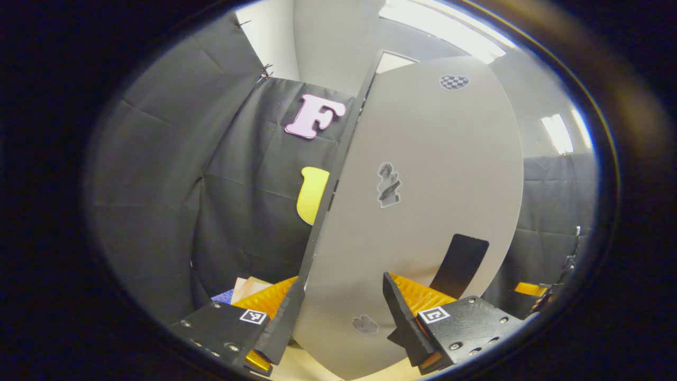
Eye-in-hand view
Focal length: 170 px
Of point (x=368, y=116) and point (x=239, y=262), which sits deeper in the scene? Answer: point (x=239, y=262)
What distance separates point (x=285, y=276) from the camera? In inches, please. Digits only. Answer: 33.5
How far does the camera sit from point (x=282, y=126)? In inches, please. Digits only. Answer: 33.9
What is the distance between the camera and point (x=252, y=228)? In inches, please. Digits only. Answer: 31.9
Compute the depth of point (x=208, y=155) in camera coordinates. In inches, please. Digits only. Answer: 27.4
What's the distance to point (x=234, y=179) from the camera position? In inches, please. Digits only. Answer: 31.0
